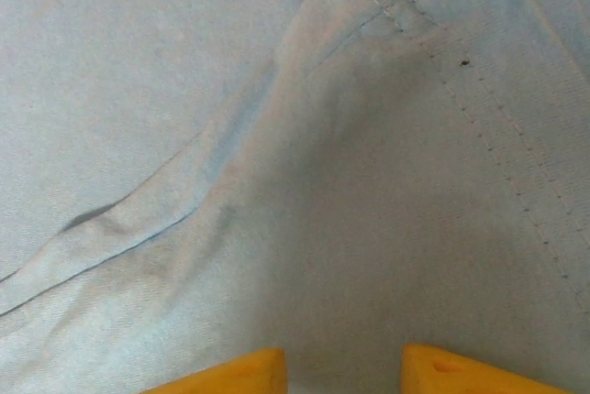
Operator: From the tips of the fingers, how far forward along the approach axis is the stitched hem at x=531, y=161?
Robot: It's 1.9 centimetres.
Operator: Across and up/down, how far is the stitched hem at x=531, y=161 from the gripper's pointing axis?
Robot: You'd move 4.0 centimetres right and 4.1 centimetres up.
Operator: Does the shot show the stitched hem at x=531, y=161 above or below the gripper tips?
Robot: The stitched hem at x=531, y=161 appears above the gripper tips in the shot.
